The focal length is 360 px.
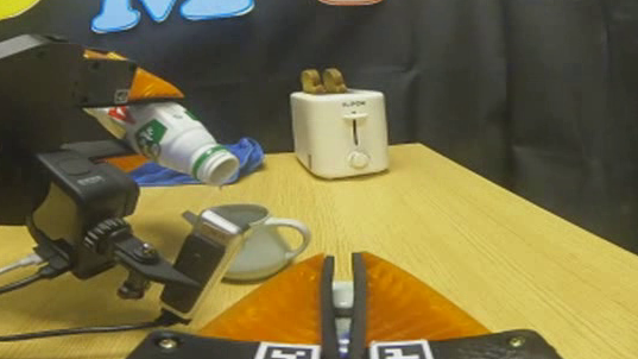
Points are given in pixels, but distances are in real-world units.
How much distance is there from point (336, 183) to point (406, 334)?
497 mm

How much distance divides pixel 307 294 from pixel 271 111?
2.271 feet

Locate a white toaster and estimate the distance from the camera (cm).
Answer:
(339, 132), 56.9 cm

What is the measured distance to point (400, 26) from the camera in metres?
0.73

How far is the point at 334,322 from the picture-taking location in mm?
94

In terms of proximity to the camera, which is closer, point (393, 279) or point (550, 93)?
point (393, 279)

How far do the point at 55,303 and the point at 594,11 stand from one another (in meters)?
0.92

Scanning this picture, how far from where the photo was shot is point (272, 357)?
71mm

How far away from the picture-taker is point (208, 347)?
0.07m

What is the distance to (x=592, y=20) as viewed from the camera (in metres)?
0.45

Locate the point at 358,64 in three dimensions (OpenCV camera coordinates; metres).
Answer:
(0.087, -0.282, 0.751)

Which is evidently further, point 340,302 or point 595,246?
point 595,246

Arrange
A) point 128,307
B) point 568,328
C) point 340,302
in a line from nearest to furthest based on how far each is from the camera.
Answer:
1. point 340,302
2. point 568,328
3. point 128,307

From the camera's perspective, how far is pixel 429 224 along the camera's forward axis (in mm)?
409

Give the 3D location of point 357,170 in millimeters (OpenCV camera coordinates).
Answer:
(63, -16, 594)

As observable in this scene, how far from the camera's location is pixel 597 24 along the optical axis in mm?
441

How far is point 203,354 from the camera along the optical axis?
0.07 m

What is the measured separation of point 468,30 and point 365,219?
54.8cm
